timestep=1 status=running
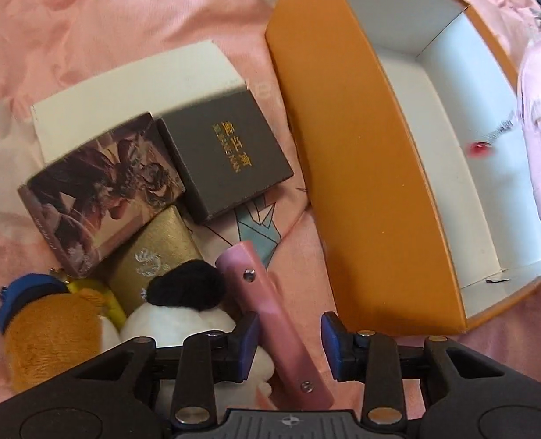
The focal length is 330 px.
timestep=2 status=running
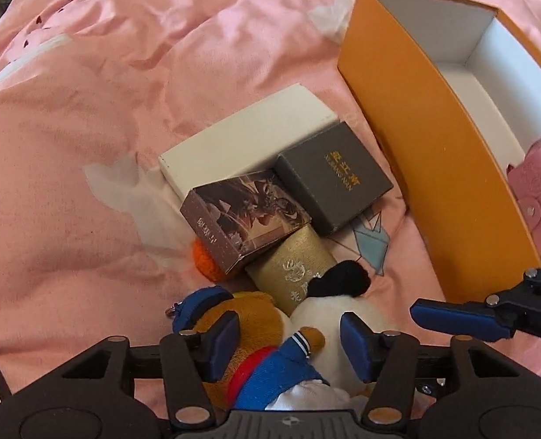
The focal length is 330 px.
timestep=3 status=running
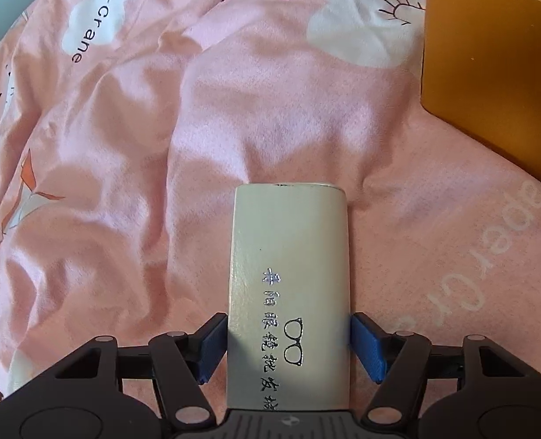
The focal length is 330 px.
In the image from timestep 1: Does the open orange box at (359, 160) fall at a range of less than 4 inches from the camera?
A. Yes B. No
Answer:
B
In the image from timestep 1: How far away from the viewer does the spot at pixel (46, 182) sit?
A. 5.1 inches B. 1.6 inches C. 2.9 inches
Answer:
A
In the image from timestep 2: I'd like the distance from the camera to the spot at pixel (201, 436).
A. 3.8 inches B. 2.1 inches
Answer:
B
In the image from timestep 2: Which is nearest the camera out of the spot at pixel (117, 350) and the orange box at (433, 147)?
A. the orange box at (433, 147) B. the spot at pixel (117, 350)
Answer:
B
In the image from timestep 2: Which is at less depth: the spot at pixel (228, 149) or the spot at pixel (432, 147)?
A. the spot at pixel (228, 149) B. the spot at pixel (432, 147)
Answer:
B
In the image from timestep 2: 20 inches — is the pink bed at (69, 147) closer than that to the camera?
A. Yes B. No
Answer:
A
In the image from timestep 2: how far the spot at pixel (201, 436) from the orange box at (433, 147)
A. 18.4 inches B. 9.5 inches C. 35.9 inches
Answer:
B
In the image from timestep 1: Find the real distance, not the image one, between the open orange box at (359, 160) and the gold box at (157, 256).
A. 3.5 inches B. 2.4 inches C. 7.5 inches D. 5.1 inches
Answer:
D
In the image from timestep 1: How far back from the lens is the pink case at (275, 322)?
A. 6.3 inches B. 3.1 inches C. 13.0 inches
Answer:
A
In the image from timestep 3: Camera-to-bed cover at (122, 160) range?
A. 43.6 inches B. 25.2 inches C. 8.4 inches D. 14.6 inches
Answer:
C
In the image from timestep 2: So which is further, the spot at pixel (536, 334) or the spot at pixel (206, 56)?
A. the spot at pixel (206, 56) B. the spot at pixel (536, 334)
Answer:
A
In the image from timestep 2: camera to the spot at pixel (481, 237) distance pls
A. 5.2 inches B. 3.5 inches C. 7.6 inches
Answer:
C
